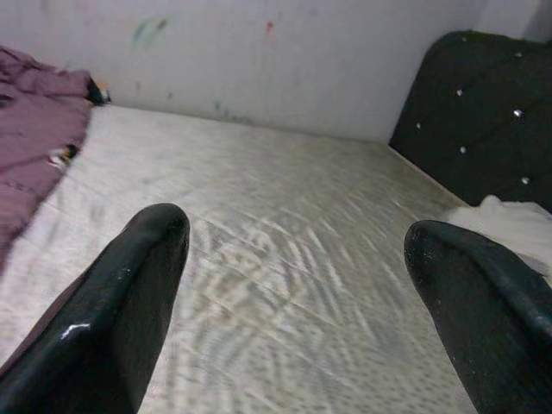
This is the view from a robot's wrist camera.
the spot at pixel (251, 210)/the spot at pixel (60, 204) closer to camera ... spot at pixel (60, 204)
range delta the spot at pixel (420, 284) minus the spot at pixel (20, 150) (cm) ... -70.3
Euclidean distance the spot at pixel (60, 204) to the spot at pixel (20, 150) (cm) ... 20.7
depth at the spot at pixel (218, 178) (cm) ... 97.7
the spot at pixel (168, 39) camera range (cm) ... 124.0
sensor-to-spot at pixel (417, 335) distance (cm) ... 63.8
